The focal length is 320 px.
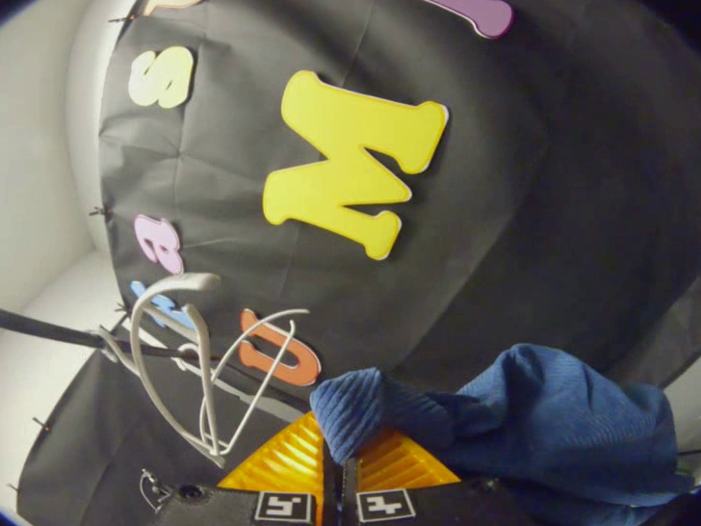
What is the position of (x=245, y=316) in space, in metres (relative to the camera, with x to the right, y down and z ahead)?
(-0.264, 0.150, 0.733)

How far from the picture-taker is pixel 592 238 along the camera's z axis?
1.420 feet

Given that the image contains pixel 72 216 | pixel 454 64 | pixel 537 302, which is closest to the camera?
pixel 454 64

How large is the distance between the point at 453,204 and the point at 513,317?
282mm

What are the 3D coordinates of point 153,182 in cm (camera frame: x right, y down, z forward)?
(-49.4, -24.2, 64.7)

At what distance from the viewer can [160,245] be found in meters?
0.71

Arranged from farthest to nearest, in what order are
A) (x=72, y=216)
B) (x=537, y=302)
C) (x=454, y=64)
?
(x=72, y=216), (x=537, y=302), (x=454, y=64)

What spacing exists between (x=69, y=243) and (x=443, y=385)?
75.27 inches

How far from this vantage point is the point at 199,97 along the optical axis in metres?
0.52

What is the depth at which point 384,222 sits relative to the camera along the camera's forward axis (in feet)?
1.76

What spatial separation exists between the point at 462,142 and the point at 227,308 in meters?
0.68

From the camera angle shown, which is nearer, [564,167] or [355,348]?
[564,167]

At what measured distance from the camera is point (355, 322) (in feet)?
2.14

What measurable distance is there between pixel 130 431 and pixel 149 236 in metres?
0.76

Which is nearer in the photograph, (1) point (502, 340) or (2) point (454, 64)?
(2) point (454, 64)

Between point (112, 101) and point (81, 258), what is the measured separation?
47.52 inches

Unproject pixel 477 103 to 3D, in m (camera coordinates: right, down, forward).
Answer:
(0.199, -0.283, 0.394)

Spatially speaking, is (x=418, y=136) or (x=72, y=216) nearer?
(x=418, y=136)

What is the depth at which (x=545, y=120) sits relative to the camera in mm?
372

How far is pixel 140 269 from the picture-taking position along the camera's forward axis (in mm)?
773

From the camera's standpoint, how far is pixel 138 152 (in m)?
0.63

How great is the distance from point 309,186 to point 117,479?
1.14m

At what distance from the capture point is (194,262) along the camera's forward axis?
70.7 centimetres
